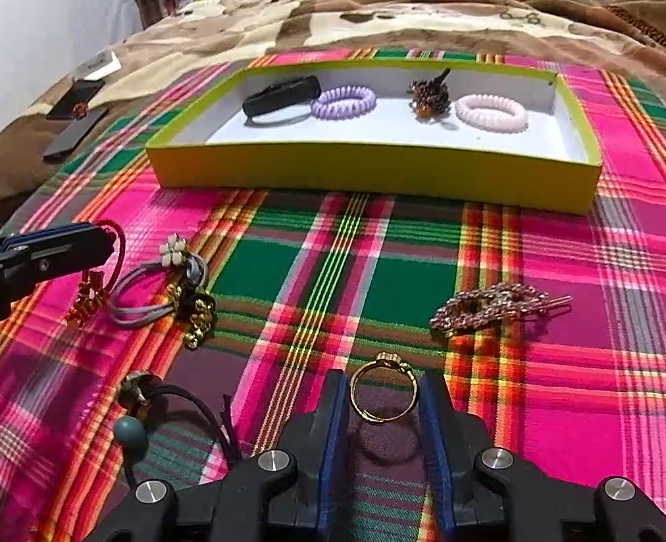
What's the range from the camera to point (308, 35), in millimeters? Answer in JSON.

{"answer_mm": 735}

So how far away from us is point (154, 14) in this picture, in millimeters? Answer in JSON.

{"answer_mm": 2017}

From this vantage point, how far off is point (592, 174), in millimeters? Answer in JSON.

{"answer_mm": 168}

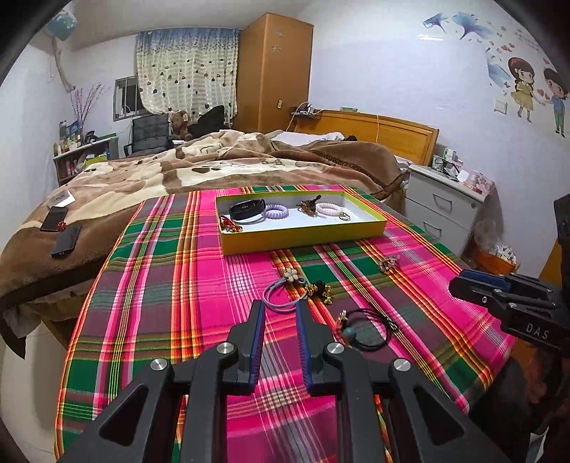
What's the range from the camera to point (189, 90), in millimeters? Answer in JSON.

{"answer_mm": 1917}

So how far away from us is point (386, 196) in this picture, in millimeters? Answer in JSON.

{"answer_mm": 866}

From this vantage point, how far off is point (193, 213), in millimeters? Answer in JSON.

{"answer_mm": 392}

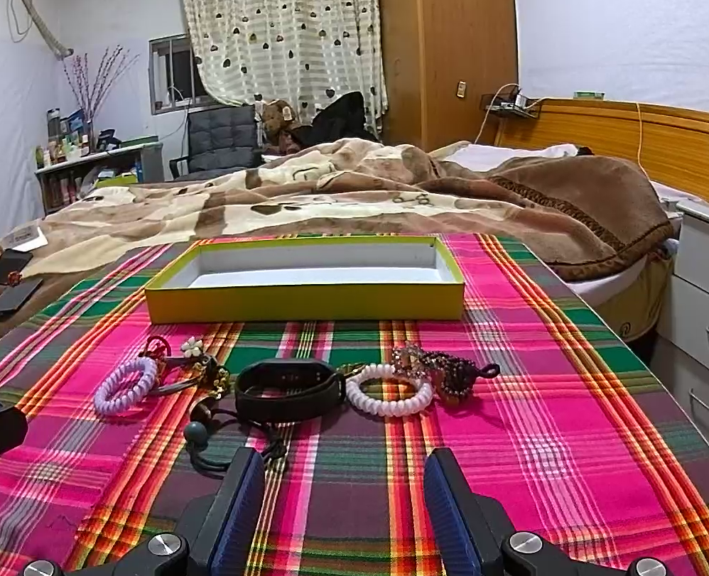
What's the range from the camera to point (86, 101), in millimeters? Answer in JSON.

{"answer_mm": 2342}

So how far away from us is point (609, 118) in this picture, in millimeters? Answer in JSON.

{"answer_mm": 1354}

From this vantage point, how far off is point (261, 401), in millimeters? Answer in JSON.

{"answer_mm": 231}

